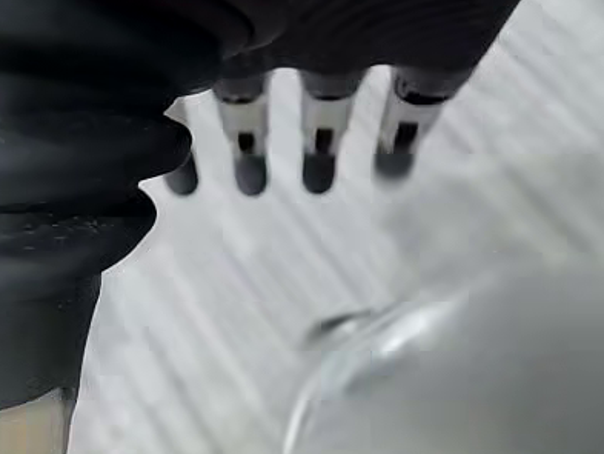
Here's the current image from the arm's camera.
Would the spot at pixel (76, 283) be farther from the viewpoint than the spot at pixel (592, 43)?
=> No
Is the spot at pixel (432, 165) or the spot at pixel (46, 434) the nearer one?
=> The spot at pixel (46, 434)
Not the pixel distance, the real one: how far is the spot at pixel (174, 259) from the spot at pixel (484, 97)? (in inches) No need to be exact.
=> 20 inches
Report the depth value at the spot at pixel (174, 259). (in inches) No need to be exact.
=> 28 inches
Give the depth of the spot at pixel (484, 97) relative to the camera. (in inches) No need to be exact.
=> 25 inches
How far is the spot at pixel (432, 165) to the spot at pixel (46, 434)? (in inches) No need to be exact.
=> 24 inches
